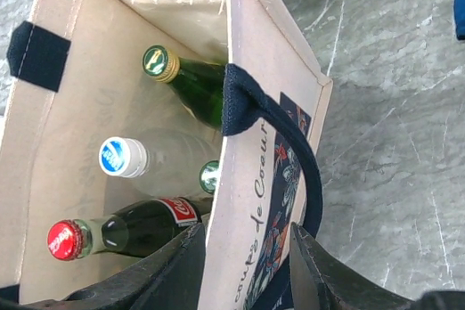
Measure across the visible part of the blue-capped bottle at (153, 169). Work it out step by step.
Real size: about 5.9 cm
Endpoints: (148, 194), (164, 129)
Size in pixels = sqrt((164 - 148)^2 + (194 - 129)^2) = 67 px
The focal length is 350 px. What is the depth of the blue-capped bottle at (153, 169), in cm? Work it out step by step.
Distance from the camera = focal length * real size / size in pixels = 350 * 5.9 / 67 = 30.8 cm
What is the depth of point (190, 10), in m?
0.254
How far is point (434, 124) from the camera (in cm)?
37.8
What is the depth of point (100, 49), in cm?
27.2
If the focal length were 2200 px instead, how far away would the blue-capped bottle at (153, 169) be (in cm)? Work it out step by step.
Distance from the camera = focal length * real size / size in pixels = 2200 * 5.9 / 67 = 193.7 cm
